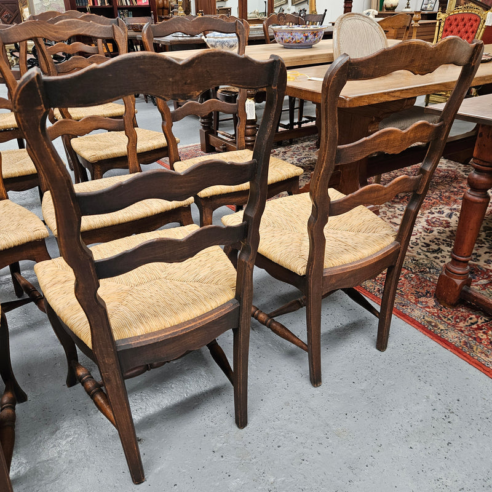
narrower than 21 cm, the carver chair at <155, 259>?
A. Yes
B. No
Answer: B
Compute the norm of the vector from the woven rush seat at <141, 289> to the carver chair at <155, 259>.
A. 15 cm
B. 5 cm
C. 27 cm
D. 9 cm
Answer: C
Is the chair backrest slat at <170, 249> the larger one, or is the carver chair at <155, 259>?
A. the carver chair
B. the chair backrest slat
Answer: A
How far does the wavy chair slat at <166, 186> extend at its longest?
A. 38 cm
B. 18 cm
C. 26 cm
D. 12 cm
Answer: A
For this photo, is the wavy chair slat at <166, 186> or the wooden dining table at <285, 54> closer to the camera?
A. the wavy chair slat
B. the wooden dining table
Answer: A
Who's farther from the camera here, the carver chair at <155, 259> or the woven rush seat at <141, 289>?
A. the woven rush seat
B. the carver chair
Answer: A
